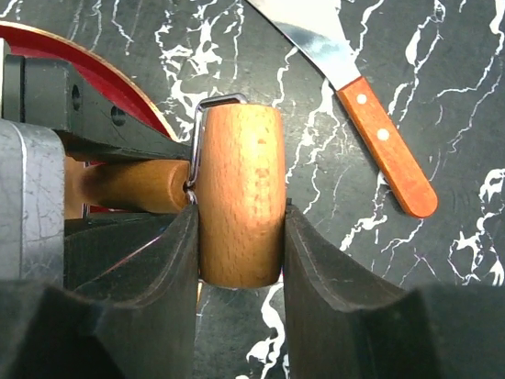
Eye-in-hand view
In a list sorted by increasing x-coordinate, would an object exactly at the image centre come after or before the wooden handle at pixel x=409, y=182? before
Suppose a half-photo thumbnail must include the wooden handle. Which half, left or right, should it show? right
